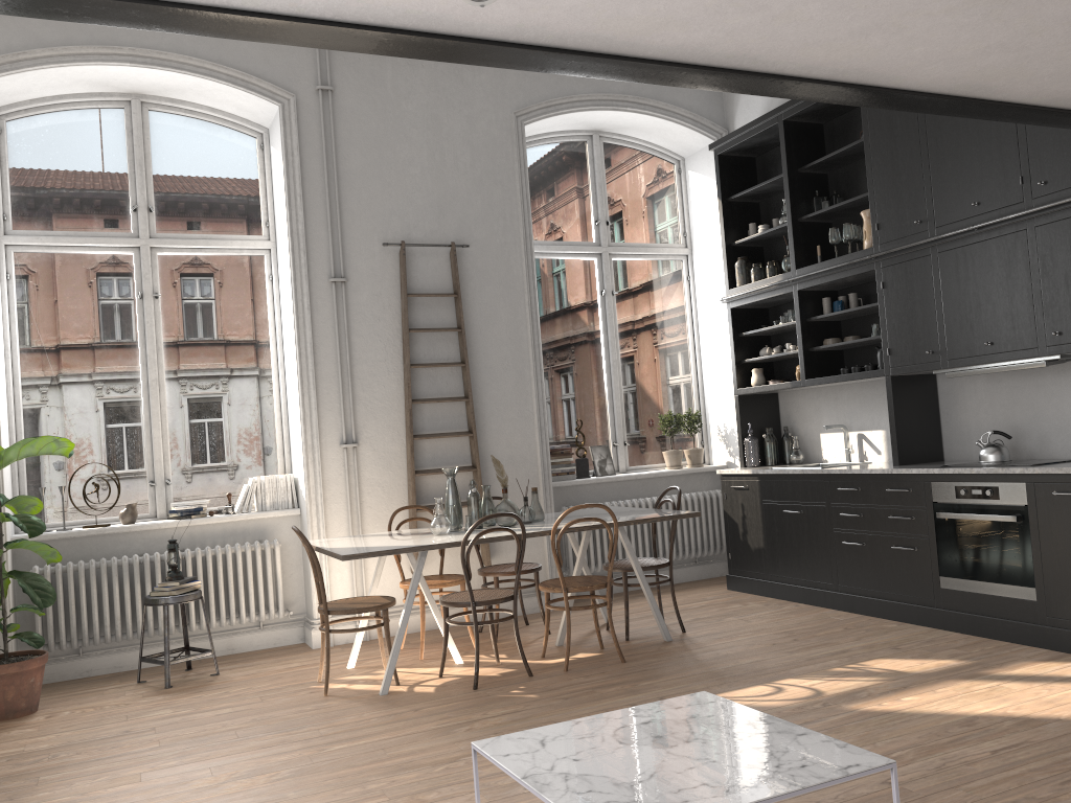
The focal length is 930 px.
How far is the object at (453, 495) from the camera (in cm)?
573.8
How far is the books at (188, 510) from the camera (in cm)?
632.6
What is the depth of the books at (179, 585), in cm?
576.2
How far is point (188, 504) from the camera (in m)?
6.335
